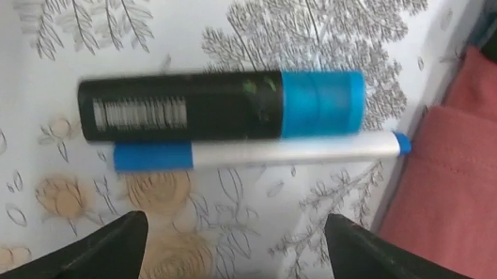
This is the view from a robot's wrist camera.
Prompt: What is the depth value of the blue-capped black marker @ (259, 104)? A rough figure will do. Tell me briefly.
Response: Depth: 13 centimeters.

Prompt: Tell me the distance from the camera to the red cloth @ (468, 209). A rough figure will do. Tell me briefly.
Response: About 15 centimeters from the camera.

